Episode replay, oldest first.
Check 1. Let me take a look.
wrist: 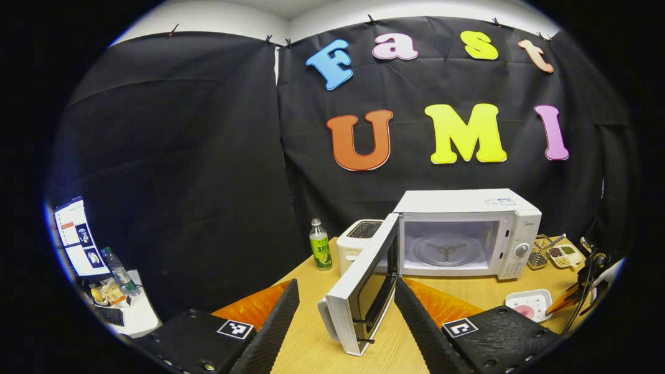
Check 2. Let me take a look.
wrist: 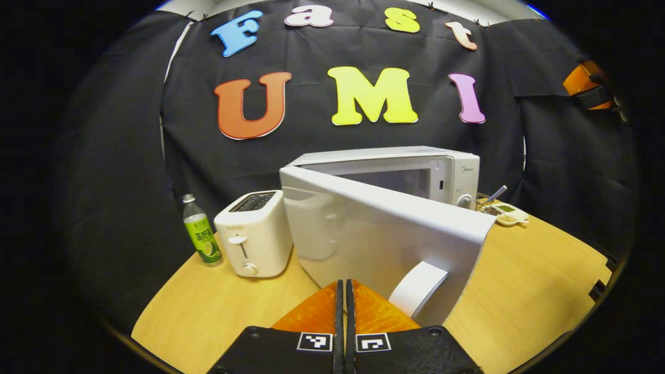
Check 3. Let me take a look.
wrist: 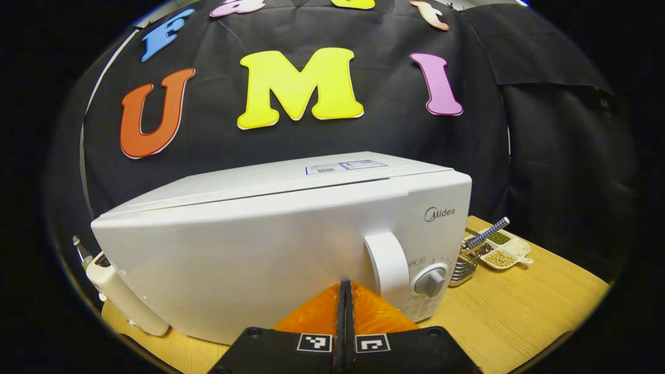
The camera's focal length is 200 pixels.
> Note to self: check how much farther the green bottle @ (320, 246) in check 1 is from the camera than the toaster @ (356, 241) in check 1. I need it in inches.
3.2
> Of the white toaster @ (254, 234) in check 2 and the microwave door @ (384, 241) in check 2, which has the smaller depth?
microwave door
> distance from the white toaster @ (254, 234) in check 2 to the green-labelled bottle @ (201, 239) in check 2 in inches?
6.5
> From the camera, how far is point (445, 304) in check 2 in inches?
3.9
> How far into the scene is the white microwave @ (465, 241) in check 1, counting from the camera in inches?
20.9
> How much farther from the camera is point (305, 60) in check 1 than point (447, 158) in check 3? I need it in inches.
11.6
